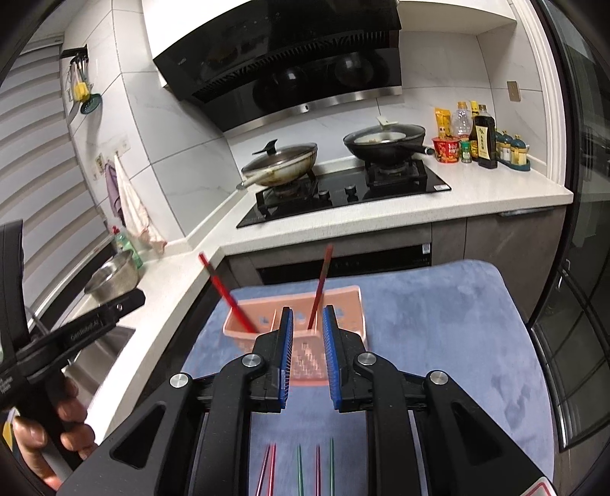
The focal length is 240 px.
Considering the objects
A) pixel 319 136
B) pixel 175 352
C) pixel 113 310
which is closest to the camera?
pixel 113 310

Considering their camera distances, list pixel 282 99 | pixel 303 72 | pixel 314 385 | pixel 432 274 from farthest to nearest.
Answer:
pixel 282 99 → pixel 303 72 → pixel 432 274 → pixel 314 385

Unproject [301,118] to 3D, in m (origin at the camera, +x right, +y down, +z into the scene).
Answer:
(-0.024, -0.664, 0.999)

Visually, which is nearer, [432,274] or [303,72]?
[432,274]

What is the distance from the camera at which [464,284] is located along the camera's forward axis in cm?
40.2

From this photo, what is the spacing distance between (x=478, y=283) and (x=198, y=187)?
992mm

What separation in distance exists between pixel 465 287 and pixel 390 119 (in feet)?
2.924

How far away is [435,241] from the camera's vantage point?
0.642 m

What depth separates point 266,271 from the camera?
810 millimetres

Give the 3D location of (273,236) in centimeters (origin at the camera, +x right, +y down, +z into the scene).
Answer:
(-9.8, -6.0, 70.9)

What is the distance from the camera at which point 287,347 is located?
0.090 metres

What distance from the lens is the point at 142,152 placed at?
1.975ft

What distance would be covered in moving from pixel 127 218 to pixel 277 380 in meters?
0.935

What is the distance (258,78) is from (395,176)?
27.22 inches

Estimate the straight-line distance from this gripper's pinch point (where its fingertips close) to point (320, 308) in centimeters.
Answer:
18.7

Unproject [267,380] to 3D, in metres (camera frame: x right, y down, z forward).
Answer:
(-0.013, 0.042, 0.072)

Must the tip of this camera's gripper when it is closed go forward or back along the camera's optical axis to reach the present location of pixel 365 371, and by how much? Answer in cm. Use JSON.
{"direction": "back", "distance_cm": 5.7}

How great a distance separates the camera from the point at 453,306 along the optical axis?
0.374 metres

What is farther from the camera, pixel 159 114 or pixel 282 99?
pixel 282 99

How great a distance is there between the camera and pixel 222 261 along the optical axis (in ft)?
2.541

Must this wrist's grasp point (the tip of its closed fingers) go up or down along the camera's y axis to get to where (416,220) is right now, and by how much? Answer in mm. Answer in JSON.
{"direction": "up", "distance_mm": 136}

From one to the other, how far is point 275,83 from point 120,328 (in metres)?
1.065

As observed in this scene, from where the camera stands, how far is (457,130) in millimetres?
833

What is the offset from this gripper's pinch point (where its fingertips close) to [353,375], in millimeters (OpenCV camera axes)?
(15, 5, -55)

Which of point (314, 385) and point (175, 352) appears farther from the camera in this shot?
point (175, 352)

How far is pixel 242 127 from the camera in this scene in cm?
100.1

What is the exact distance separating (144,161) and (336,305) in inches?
30.49
